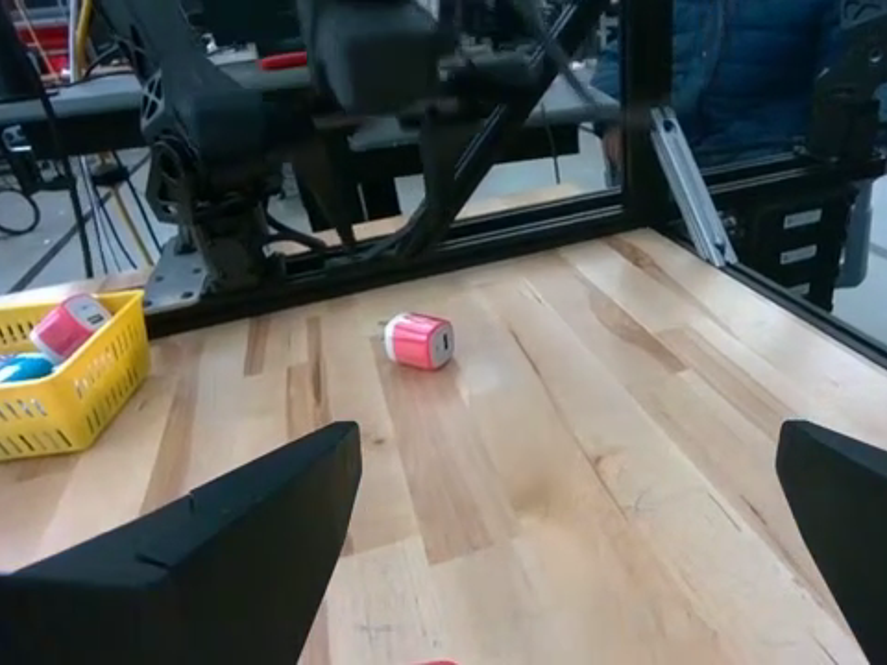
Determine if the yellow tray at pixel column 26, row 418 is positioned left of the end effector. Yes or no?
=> Yes
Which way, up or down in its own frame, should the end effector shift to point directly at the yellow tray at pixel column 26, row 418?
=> Down
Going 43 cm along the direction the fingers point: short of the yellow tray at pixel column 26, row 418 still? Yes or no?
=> No
